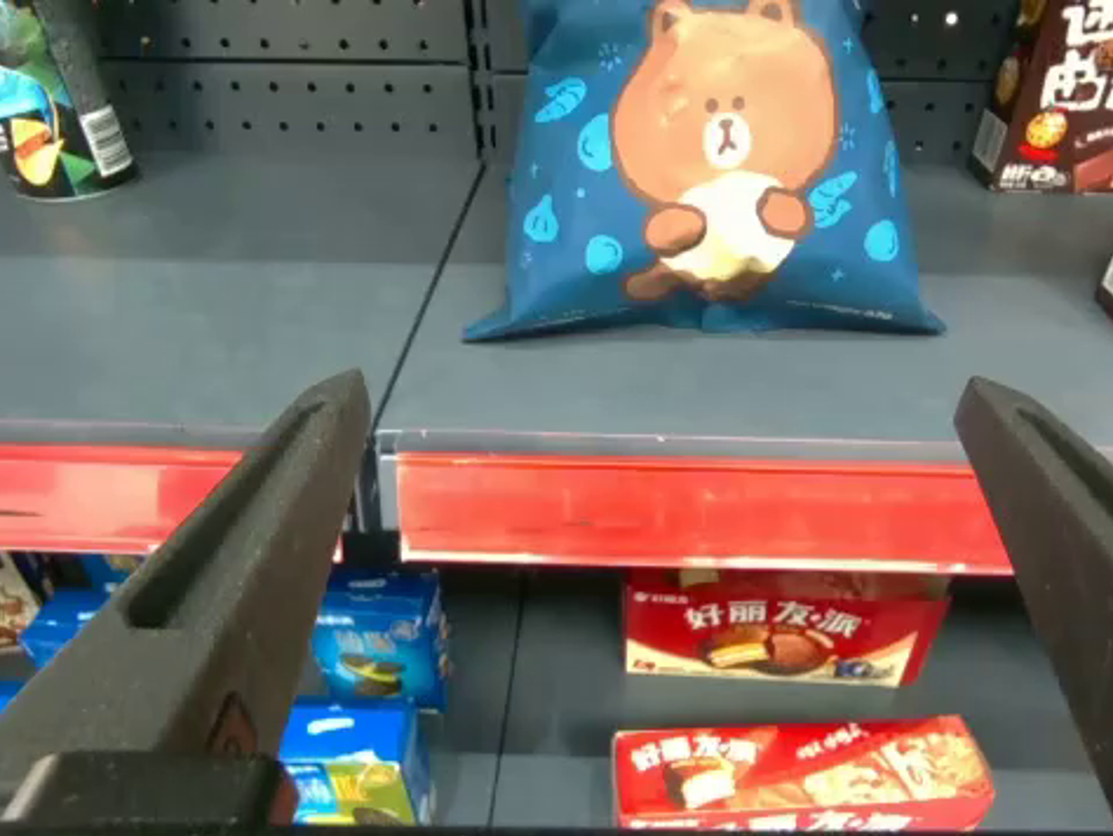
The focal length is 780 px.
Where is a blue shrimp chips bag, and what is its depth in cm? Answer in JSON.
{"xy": [707, 214], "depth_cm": 28.2}
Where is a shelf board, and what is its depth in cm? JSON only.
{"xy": [562, 456], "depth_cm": 28.1}
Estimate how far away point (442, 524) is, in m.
0.283
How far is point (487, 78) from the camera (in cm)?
46.4
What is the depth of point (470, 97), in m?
0.471
